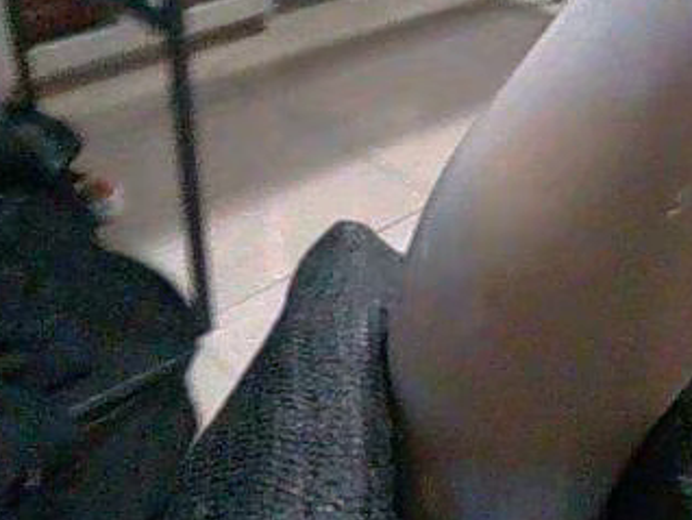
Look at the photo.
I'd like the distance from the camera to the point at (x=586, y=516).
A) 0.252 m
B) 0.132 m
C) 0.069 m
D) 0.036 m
C) 0.069 m
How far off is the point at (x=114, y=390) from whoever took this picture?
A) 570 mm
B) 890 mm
B) 890 mm
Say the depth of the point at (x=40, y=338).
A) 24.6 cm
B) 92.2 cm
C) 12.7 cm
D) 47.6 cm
B) 92.2 cm
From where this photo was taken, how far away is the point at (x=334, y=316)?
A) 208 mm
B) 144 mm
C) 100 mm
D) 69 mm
D) 69 mm
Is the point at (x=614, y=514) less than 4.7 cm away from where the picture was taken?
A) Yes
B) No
B) No
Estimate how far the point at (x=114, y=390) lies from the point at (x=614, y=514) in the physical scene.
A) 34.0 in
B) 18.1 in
A) 34.0 in
